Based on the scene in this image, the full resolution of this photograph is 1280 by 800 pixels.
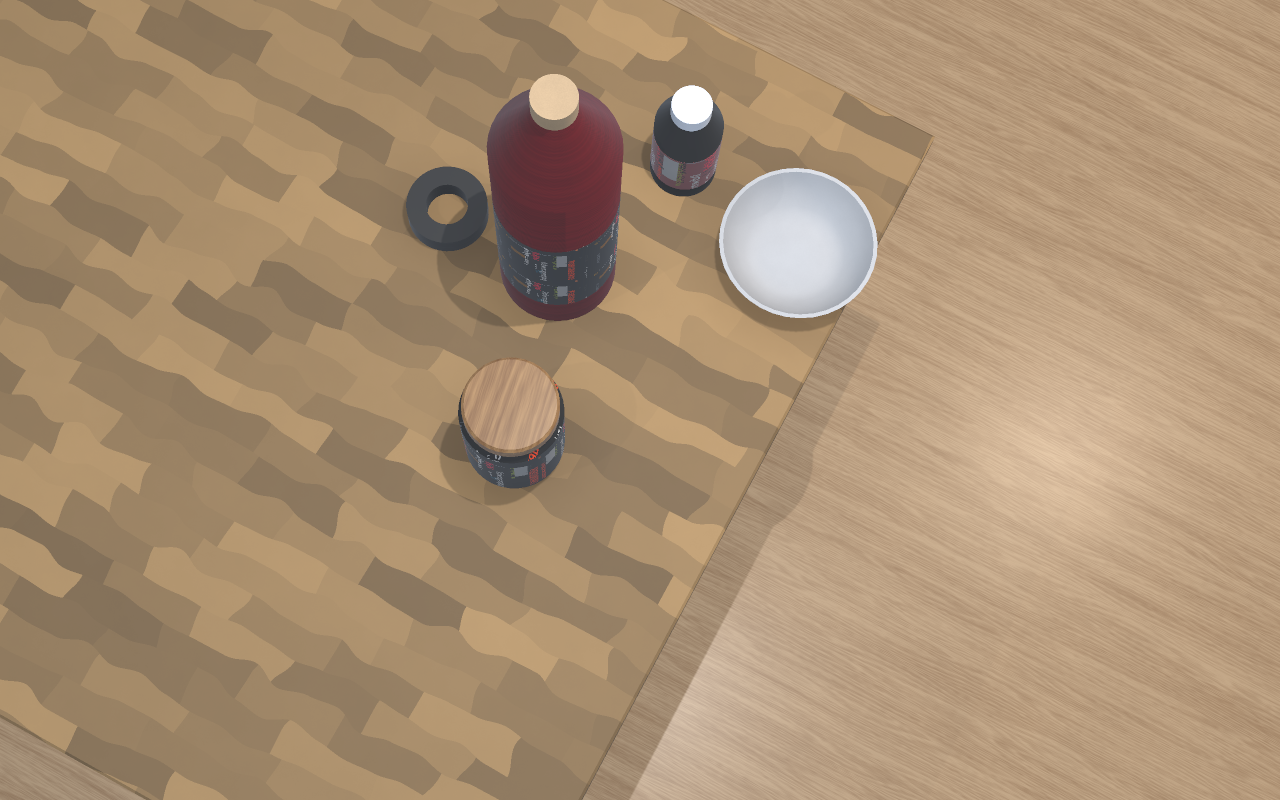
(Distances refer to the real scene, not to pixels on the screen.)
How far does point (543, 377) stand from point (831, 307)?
0.784ft

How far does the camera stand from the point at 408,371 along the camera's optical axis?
1387 mm

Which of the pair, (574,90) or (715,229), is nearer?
(574,90)

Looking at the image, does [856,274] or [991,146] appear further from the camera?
[991,146]

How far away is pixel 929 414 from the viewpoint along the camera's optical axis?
218.0cm

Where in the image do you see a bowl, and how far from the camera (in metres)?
(798, 243), 1.420 metres

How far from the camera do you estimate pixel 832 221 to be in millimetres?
1421

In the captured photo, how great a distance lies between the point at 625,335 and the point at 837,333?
839 millimetres

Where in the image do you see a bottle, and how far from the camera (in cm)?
(686,142), 134.4 cm

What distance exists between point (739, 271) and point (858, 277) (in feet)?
0.29

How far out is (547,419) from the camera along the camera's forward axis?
127.0cm

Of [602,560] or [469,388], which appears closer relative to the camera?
[469,388]

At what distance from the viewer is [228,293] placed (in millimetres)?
1398

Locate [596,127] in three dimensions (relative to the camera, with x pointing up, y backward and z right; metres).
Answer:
(0.170, -1.156, -0.027)

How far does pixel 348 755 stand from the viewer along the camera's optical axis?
131.3 centimetres

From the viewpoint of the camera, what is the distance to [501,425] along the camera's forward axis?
49.90 inches

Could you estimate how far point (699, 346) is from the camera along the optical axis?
1400 mm

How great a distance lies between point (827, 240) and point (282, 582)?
1.589ft

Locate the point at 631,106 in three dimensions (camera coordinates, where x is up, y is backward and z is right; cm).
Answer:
(23.0, -144.9, -0.7)
